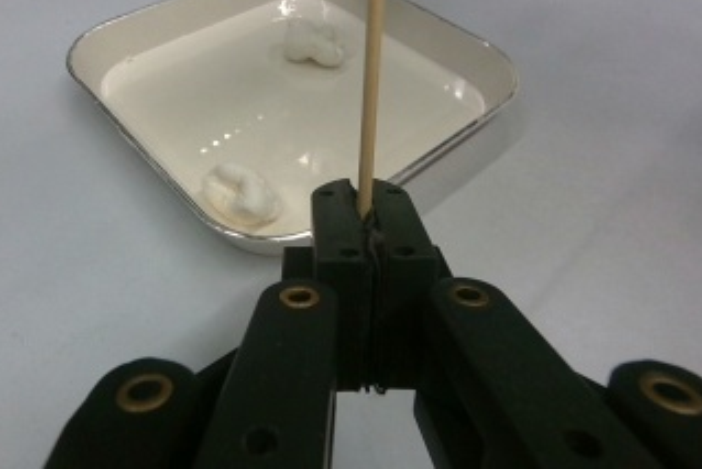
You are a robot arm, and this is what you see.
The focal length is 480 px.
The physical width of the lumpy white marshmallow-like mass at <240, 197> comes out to 0.02 m.
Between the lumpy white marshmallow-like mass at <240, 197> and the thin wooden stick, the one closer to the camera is the thin wooden stick.
